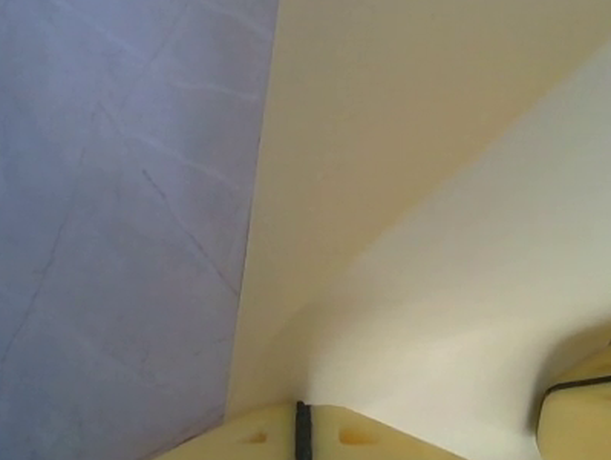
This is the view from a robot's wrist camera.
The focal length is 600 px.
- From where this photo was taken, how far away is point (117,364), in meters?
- 0.076 meters
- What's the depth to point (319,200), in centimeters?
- 8.4 centimeters
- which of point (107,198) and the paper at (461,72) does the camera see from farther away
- the paper at (461,72)
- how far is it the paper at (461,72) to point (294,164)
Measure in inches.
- 1.2 inches
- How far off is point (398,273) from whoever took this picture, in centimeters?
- 9.5 centimeters
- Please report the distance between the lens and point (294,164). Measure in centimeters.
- 8.1 centimeters
